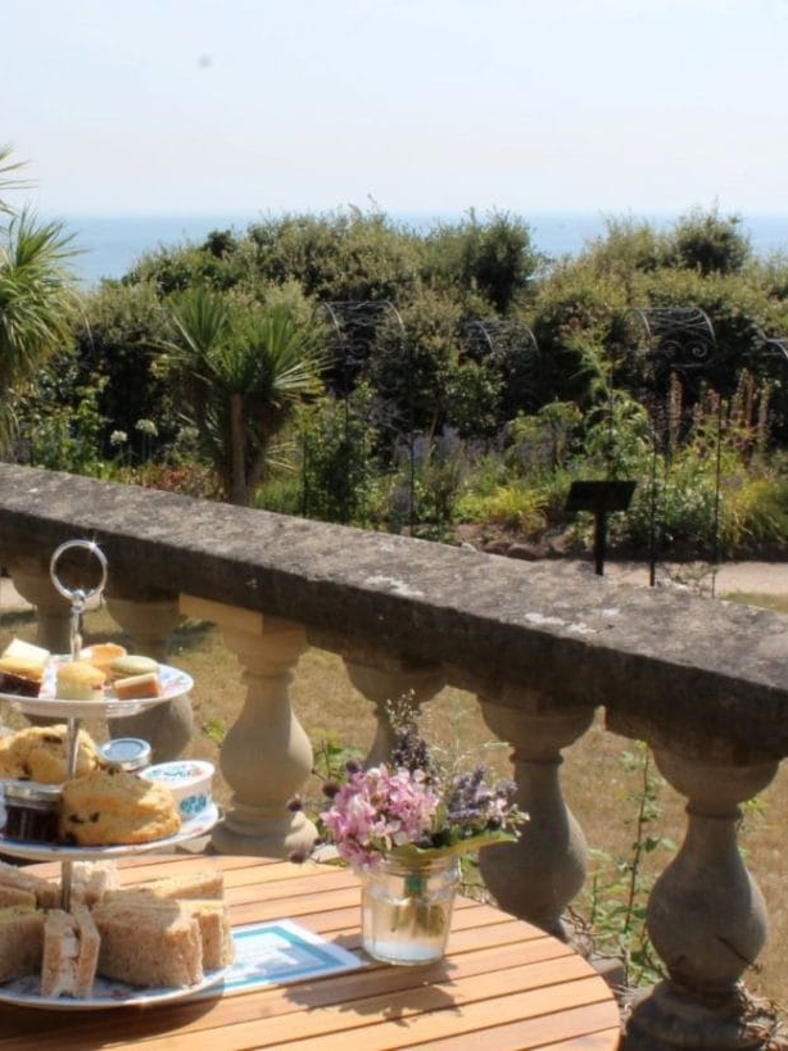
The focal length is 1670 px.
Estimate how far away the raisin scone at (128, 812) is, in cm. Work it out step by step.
Edges: (60, 810), (178, 807)
Actual size ≈ 15.8 cm
Size in the image = √((178 − 60)² + (810 − 807)²) = 118 px
Depth = focal length × actual size ÷ size in the image = 1670 × 15.8 ÷ 118 = 223.6 cm
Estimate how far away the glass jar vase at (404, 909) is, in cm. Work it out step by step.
Edges: (403, 855), (403, 966)
Actual size ≈ 15.0 cm
Size in the image = 966 − 855 = 111 px
Depth = focal length × actual size ÷ size in the image = 1670 × 15.0 ÷ 111 = 225.7 cm
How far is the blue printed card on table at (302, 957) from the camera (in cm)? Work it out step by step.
Edges: (221, 985), (364, 959)
Actual size ≈ 20.1 cm
Size in the image = √((364 − 221)² + (985 − 959)²) = 145 px
Depth = focal length × actual size ÷ size in the image = 1670 × 20.1 ÷ 145 = 231.5 cm
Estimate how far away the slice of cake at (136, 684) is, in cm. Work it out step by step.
Edges: (111, 690), (160, 685)
Actual size ≈ 6.7 cm
Size in the image = √((160 − 111)² + (690 − 685)²) = 49 px
Depth = focal length × actual size ÷ size in the image = 1670 × 6.7 ÷ 49 = 228.3 cm
